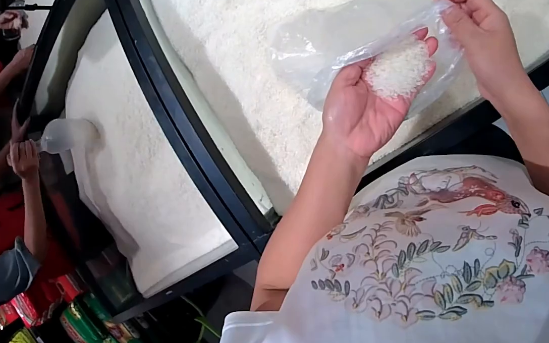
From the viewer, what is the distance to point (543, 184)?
21.5 cm

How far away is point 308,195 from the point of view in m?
0.32

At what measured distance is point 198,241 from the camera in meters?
0.82

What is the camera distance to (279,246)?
0.34m

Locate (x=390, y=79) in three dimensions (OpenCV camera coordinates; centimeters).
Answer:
(11.0, -8.9, 27.7)

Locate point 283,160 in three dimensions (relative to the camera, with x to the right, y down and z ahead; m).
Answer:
(0.016, -0.019, 0.541)

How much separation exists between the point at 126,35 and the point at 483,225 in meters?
0.60

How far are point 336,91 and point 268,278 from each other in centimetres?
22.1

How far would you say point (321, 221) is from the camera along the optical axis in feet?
1.04

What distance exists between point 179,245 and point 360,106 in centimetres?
73.6

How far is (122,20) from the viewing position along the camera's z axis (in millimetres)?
492

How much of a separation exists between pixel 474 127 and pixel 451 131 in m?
0.03

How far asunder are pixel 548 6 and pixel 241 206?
23.94 inches

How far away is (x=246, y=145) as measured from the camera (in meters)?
0.56

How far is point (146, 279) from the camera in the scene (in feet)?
3.24

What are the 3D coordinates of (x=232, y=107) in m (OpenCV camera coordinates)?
(-0.079, -0.112, 0.555)

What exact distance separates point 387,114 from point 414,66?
5.5 centimetres

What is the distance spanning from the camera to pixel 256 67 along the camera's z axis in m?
0.52
